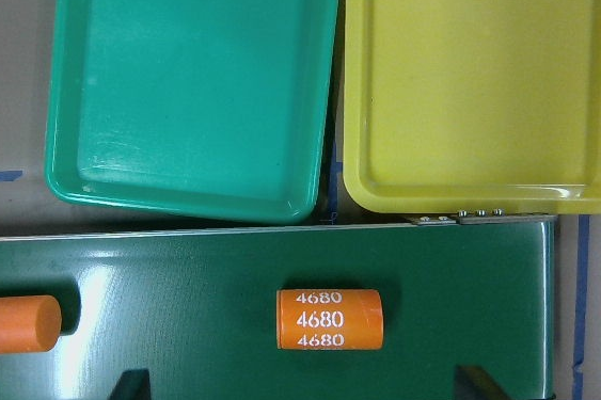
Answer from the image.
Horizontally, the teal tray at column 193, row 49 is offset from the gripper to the left.
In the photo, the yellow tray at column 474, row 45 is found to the right of the gripper.
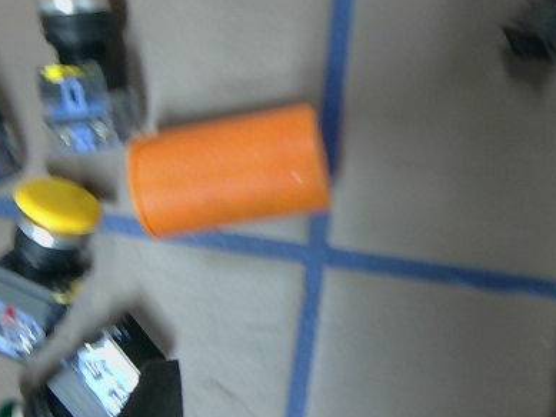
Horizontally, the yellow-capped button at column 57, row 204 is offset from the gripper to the left.
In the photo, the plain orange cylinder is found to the left of the gripper.
